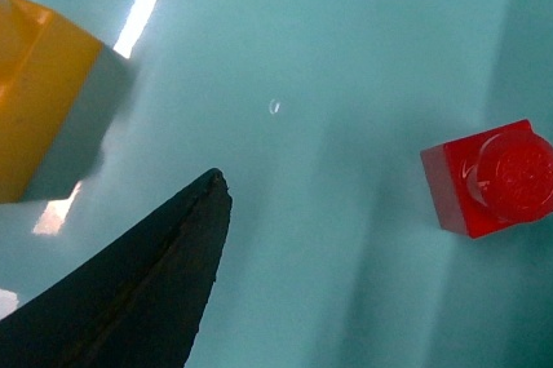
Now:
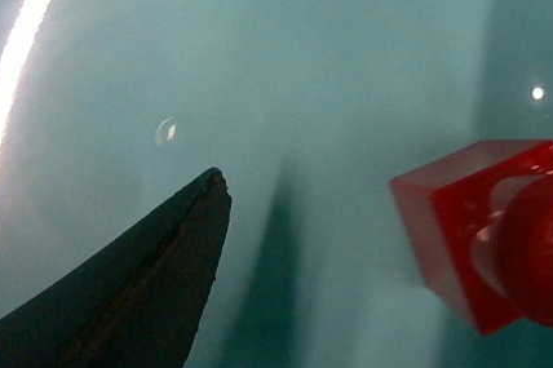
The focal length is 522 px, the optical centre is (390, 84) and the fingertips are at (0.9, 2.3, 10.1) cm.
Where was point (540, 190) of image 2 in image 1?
[507, 139]
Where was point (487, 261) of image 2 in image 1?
[475, 186]
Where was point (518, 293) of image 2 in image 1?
[490, 198]
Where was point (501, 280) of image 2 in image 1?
[481, 193]
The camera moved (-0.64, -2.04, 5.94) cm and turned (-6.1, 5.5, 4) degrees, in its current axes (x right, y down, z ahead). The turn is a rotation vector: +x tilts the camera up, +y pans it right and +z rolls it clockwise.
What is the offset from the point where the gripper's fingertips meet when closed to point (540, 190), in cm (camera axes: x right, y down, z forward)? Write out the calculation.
Match in image 1: (507, 139)
Lens distortion: small
Without the rotation = (507, 139) rotated by (6.1, -5.5, -4) degrees = (456, 76)
Disparity in y = 76 - 190 = -114 px
Pixels from centre = 76 - 84 = -8 px
Depth = (focal length · move down - pixels from centre · move ahead) / disparity = (522 · (-2.04) - (-8) · 5.94) / (-114) = (-1064.88 - (-47.52)) / (-114) = -1017.36 / (-114) = 8.9 cm
Right of the camera = (x - centre x) · depth / focal length = (540 - 390) · 8.9 / 522 = 2.6 cm
Down from the camera = (y - centre y) · depth / focal length = (190 - 84) · 8.9 / 522 = 1.8 cm
From the fingertips = (right, down, depth) - fingertips = (2.6, 1.8, 8.9) - (0.9, 2.3, 10.1) = (1.7, -0.5, -1.2) cm
If I closed now, would that point be between the fingertips? maybe
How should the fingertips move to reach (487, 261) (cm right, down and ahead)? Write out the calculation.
Match in image 1: (475, 186)
Lens distortion: small
Without the rotation = (475, 186) rotated by (6.1, -5.5, -4) degrees = (428, 124)
Disparity in y = 124 - 261 = -137 px
Pixels from centre = 124 - 84 = 40 px
Depth = (focal length · move down - pixels from centre · move ahead) / disparity = (522 · (-2.04) - 40 · 5.94) / (-137) = (-1064.88 - 237.6) / (-137) = -1302.48 / (-137) = 9.5 cm
Right of the camera = (x - centre x) · depth / focal length = (487 - 390) · 9.5 / 522 = 1.8 cm
Down from the camera = (y - centre y) · depth / focal length = (261 - 84) · 9.5 / 522 = 3.2 cm
From the fingertips = (right, down, depth) - fingertips = (1.8, 3.2, 9.5) - (0.9, 2.3, 10.1) = (0.9, 0.9, -0.6) cm
If I closed now, would that point be between the fingertips? yes
